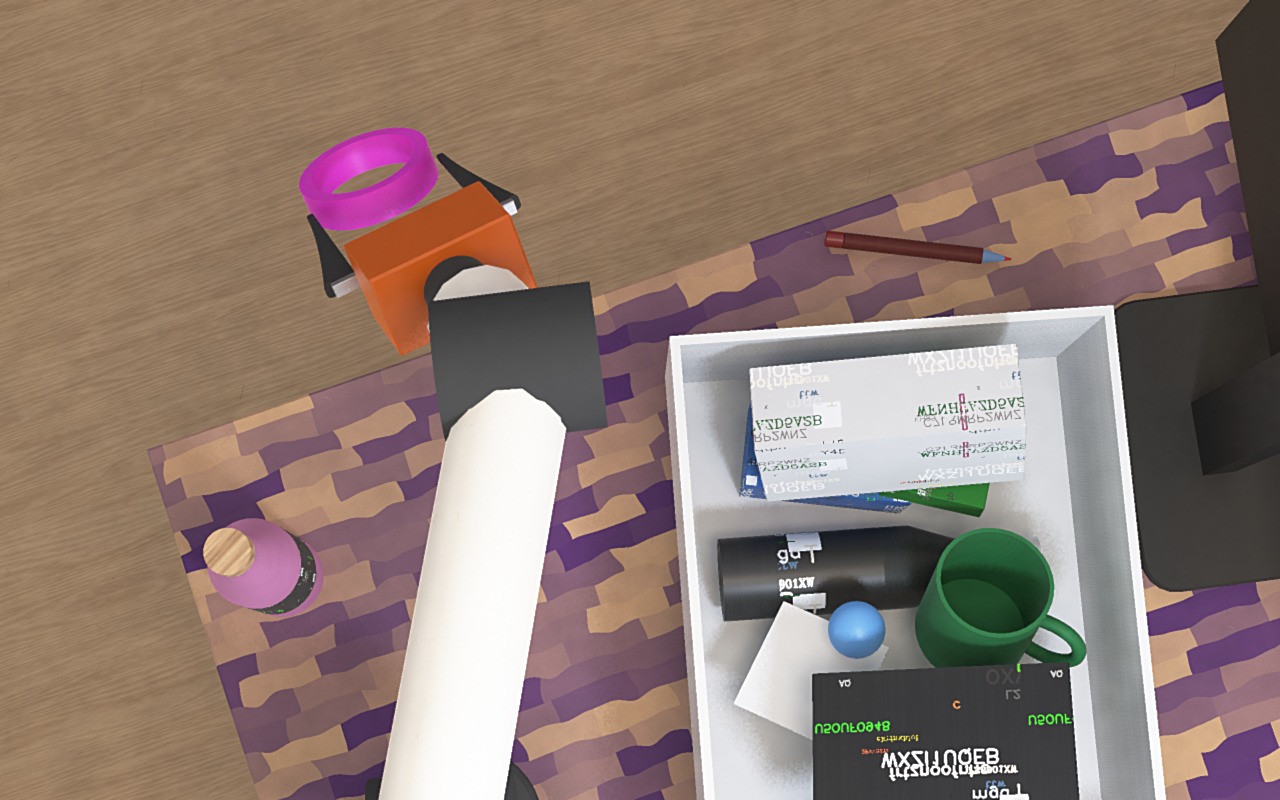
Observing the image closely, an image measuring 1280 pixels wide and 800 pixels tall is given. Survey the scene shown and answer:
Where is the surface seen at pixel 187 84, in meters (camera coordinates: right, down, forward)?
(-0.533, -0.371, 2.575)

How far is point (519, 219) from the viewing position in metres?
2.554

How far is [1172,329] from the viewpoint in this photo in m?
1.636

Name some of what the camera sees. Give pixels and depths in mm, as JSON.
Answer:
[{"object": "bottle", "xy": [827, 570], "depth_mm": 1555}, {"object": "box", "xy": [889, 423], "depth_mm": 1431}]

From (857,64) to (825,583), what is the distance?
1163 mm

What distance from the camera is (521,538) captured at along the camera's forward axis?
1.205 meters

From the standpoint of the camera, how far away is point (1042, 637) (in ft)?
5.278

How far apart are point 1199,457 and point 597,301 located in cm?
46.3

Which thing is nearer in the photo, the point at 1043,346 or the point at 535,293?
the point at 535,293

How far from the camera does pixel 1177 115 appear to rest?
167.1 centimetres

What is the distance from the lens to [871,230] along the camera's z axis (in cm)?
165.6

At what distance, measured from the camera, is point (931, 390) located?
1.437 m

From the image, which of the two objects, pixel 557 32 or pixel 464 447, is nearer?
pixel 464 447

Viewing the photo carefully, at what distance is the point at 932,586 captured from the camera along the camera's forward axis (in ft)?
4.875

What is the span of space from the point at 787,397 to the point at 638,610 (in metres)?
0.247

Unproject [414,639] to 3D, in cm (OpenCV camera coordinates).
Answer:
(-12.3, 13.1, 119.5)

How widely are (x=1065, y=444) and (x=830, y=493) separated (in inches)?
8.74

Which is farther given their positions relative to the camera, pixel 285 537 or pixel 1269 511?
pixel 1269 511
